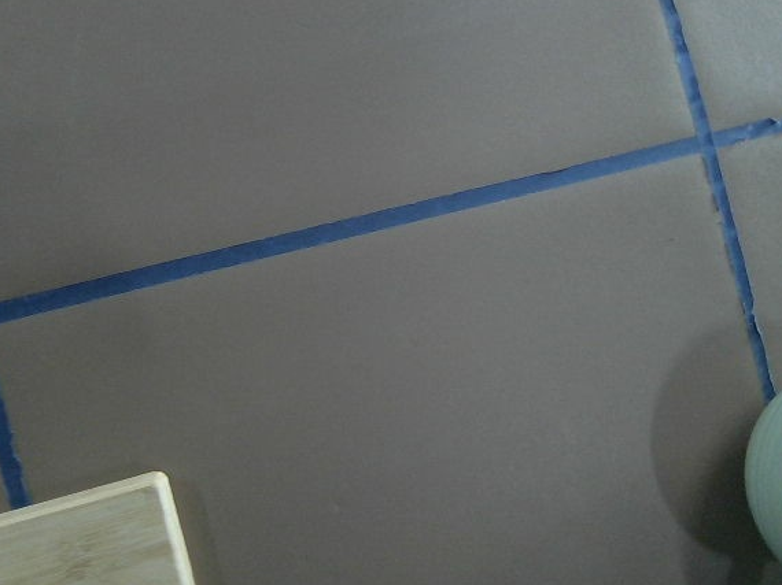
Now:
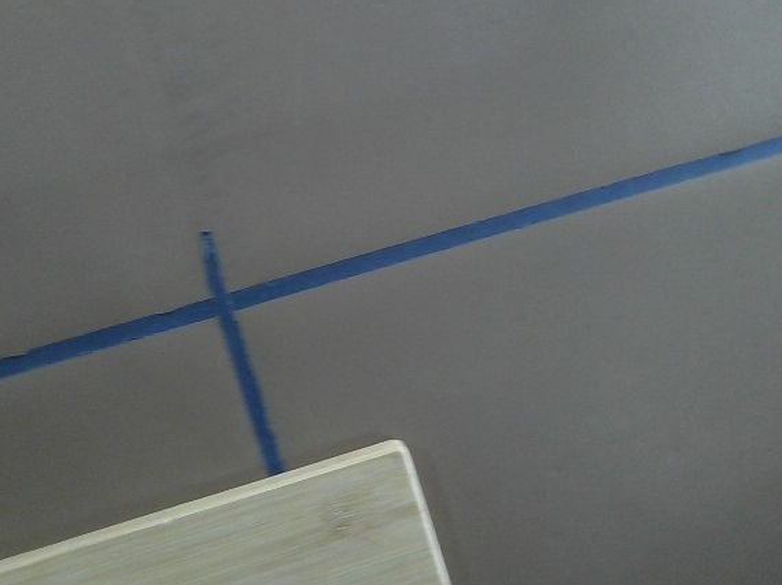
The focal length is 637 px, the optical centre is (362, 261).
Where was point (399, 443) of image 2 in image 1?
[160, 475]
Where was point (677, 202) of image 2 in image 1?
[488, 224]
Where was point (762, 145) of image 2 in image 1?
[584, 168]
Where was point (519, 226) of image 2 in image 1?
[313, 244]
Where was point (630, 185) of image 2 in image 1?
[437, 204]
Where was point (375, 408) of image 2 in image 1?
[139, 438]
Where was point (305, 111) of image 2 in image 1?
[76, 110]
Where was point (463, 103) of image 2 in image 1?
[256, 109]
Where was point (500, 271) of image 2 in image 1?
[289, 292]
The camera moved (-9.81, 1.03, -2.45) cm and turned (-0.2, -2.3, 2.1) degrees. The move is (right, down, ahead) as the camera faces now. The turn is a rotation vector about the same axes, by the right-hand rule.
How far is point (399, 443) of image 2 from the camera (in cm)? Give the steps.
In image 1: (160, 475)
Lens distortion: small
Corrected for the turn = (160, 475) rotated by (0.2, 2.3, -2.1) degrees = (196, 477)
Disparity in x = 196 - 399 = -203 px
Pixels from centre = 196 - 362 = -166 px
Depth = (focal length * move right - pixels from centre * move ahead) / disparity = (637 * (-9.81) - (-166) * (-2.45)) / (-203) = (-6248.97 - 406.7) / (-203) = -6655.67 / (-203) = 32.8 cm
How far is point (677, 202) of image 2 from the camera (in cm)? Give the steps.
In image 1: (488, 224)
Lens distortion: small
Corrected for the turn = (488, 224) rotated by (0.2, 2.3, -2.1) degrees = (513, 216)
Disparity in x = 513 - 677 = -164 px
Pixels from centre = 513 - 362 = 151 px
Depth = (focal length * move right - pixels from centre * move ahead) / disparity = (637 * (-9.81) - 151 * (-2.45)) / (-164) = (-6248.97 - (-369.95)) / (-164) = -5879.02 / (-164) = 35.8 cm
